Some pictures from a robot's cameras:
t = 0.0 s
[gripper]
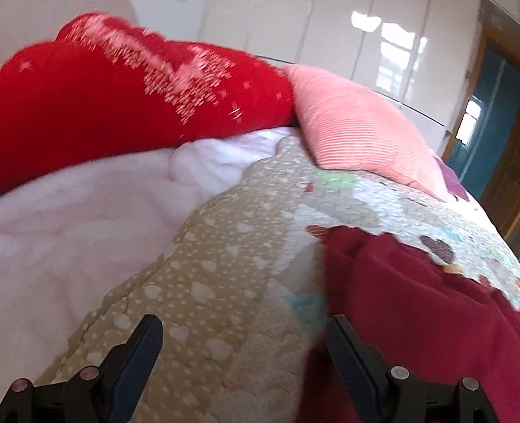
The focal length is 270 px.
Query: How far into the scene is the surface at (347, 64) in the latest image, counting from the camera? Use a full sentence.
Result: Seen from the camera, the surface at (347, 64) in the latest image lies at a depth of 1711 mm.
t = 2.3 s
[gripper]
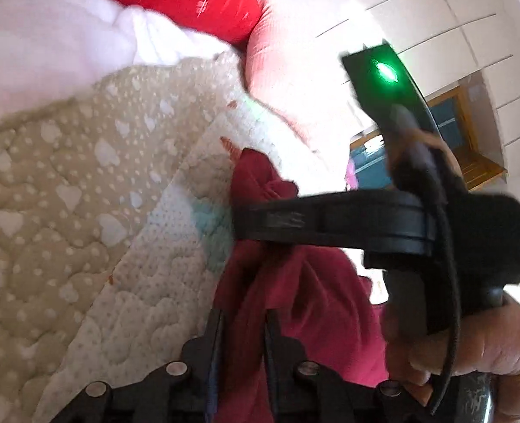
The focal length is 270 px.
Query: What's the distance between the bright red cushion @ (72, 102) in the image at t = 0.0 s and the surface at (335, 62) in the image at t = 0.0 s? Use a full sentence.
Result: The vector from the bright red cushion @ (72, 102) in the image at t = 0.0 s to the surface at (335, 62) in the image at t = 0.0 s has a length of 1965 mm.
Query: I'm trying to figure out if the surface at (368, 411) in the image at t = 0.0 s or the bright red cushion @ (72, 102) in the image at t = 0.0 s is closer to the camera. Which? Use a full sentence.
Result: Measured from the camera, the closer of the surface at (368, 411) in the image at t = 0.0 s and the bright red cushion @ (72, 102) in the image at t = 0.0 s is the surface at (368, 411) in the image at t = 0.0 s.
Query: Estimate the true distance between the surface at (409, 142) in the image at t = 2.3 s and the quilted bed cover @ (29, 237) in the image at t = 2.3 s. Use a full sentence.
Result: distance from the surface at (409, 142) in the image at t = 2.3 s to the quilted bed cover @ (29, 237) in the image at t = 2.3 s is roughly 160 mm
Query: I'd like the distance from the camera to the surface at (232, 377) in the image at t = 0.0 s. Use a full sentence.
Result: The camera depth at the surface at (232, 377) in the image at t = 0.0 s is 133 mm.
